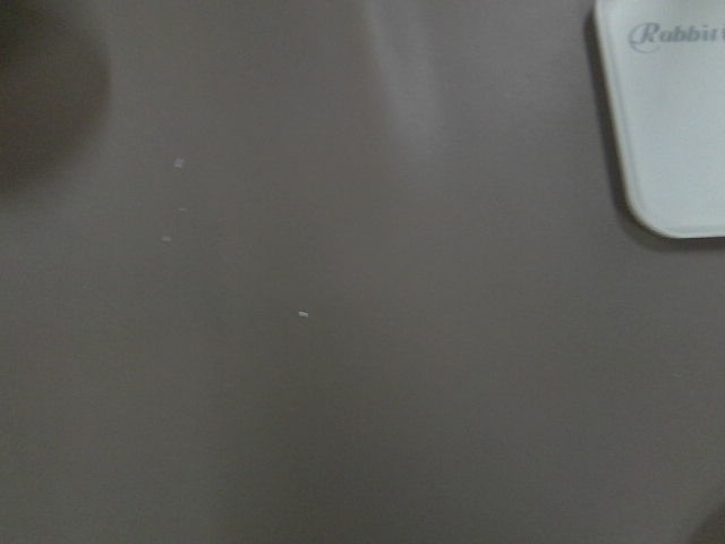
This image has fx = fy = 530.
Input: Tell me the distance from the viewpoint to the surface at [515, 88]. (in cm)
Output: Its depth is about 42 centimetres.
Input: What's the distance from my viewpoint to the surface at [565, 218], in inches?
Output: I'd say 16 inches.
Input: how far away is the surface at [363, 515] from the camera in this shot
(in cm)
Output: The camera is 35 centimetres from the surface at [363, 515].
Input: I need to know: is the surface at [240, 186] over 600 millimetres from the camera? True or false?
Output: false
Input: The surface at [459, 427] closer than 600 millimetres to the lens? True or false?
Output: true
